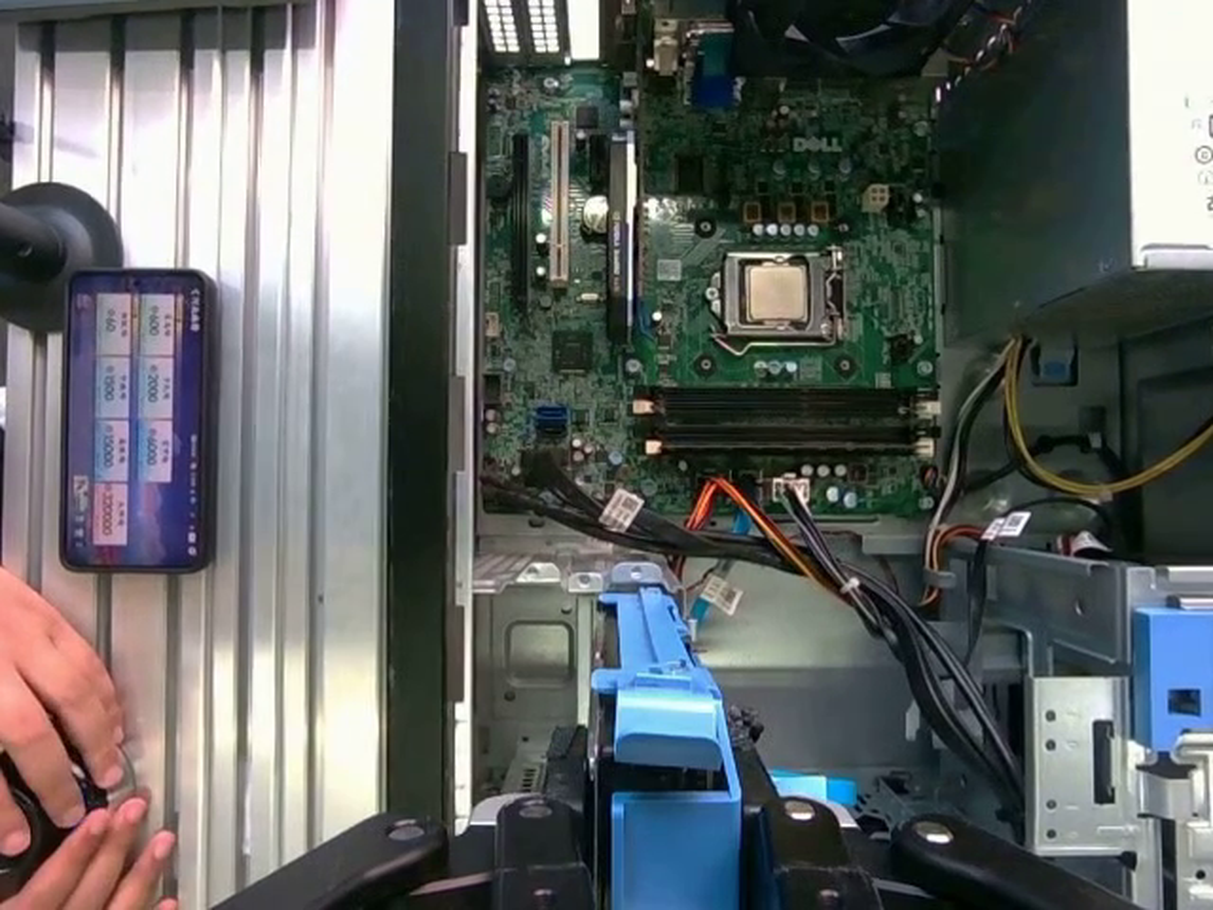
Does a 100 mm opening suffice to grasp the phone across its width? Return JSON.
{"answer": true}

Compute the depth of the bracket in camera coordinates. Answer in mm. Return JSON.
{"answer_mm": 114}

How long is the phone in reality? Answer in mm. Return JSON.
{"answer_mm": 165}

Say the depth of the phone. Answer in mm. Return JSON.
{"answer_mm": 406}

